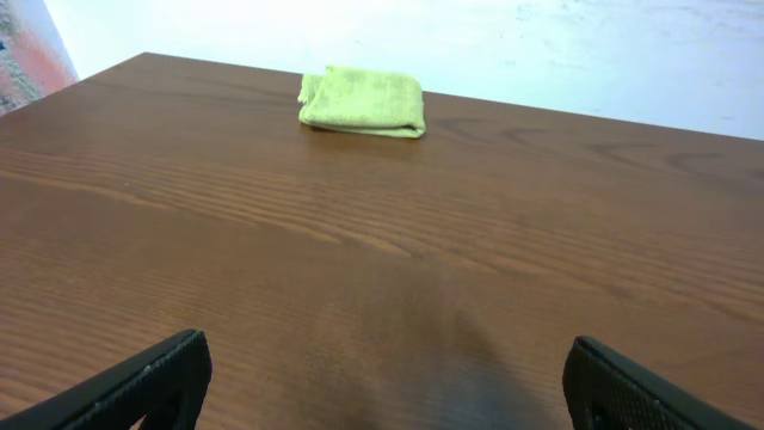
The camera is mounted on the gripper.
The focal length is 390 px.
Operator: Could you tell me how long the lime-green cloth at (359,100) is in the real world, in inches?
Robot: Looks like 6.2 in.
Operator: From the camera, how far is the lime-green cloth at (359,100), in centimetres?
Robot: Estimated at 47.3 cm.
